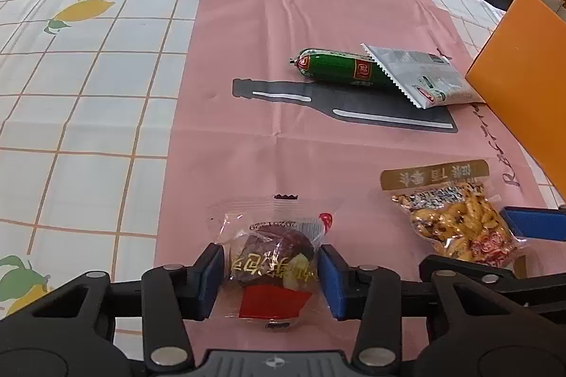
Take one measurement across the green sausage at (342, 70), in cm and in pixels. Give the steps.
Physical size ≈ 2.4 cm
Endpoints: (340, 85), (345, 52)
Size in pixels = √((345 − 340)² + (85 − 52)²) = 33 px
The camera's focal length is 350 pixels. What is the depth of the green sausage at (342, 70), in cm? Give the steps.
Distance from the camera = focal length × physical size / size in pixels = 350 × 2.4 / 33 = 25.5 cm
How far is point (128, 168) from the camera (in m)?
0.187
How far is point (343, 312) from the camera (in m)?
0.100
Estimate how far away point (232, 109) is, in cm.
22.5
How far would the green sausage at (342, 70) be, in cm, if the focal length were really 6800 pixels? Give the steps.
Distance from the camera = focal length × physical size / size in pixels = 6800 × 2.4 / 33 = 494.5 cm
